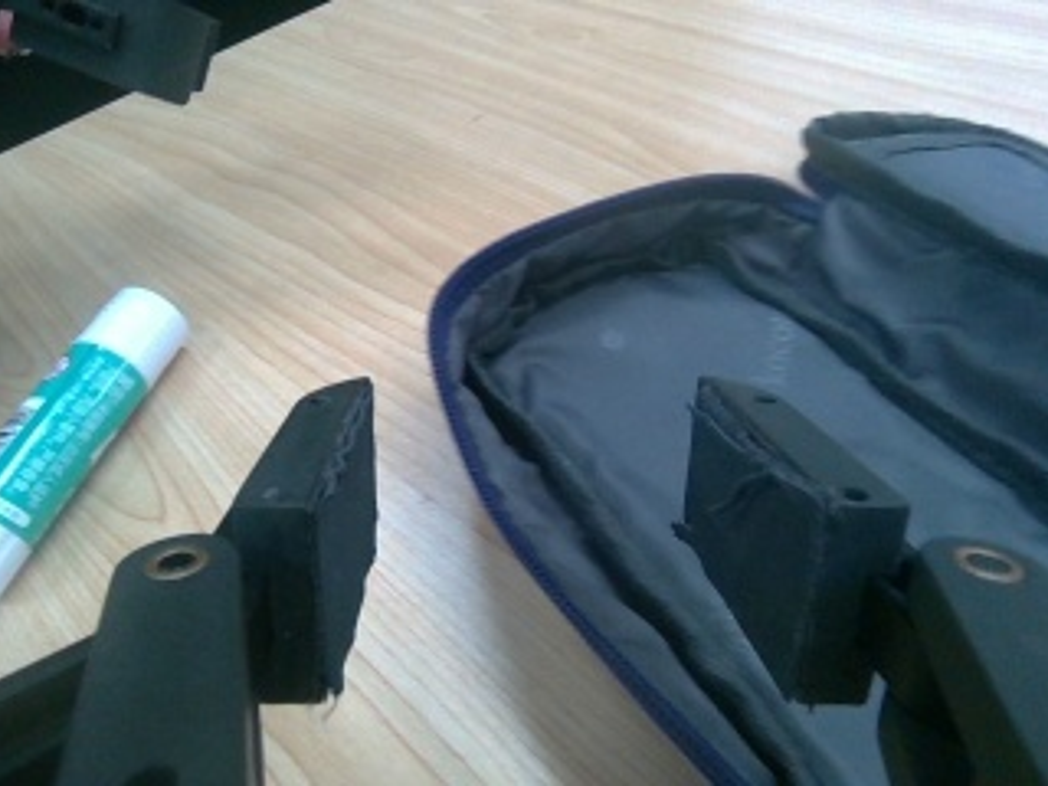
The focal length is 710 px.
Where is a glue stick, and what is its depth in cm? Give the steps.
Pixel: (44, 443)
Edges: (17, 416), (86, 476)
Apparent size = sqrt((86 - 17)**2 + (476 - 416)**2) = 91 px
True size ~ 2.3 cm
Distance from the camera = focal length * true size / apparent size = 710 * 2.3 / 91 = 17.9 cm
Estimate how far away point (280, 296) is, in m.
0.252
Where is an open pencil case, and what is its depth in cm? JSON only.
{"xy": [666, 325], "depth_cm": 20.7}
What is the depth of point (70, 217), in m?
0.304
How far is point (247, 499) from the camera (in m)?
0.073
